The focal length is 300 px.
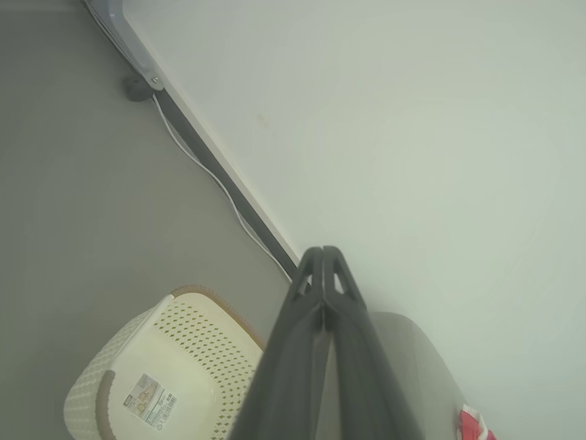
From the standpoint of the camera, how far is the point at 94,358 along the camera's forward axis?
0.411 meters

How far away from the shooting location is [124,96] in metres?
0.709

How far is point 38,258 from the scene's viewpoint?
0.459 m

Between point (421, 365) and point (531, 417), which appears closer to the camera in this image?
point (421, 365)

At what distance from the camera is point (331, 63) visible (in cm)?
63.2

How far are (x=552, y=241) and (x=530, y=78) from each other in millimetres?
411

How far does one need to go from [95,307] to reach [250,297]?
14.23 inches

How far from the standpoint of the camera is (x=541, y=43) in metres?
0.502

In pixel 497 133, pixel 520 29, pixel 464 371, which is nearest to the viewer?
pixel 520 29

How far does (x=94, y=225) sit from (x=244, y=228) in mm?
390

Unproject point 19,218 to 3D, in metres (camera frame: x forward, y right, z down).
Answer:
(0.460, -0.396, -0.002)

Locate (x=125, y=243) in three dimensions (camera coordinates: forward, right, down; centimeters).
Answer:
(57.4, -30.5, 4.4)

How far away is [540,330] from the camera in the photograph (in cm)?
79.9

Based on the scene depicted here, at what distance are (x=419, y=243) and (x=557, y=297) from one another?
0.432 m

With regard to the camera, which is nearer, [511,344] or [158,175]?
[158,175]

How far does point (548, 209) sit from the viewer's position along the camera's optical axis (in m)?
0.638

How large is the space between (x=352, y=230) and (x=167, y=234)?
1.525 ft

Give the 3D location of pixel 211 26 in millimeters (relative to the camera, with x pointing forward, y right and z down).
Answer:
(666, -173, -416)

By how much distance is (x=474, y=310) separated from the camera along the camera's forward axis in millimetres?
838

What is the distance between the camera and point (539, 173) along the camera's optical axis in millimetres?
607

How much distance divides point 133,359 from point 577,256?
1.019 m

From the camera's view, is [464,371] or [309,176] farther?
[464,371]

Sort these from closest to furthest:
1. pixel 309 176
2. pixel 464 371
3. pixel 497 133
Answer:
pixel 497 133 < pixel 309 176 < pixel 464 371
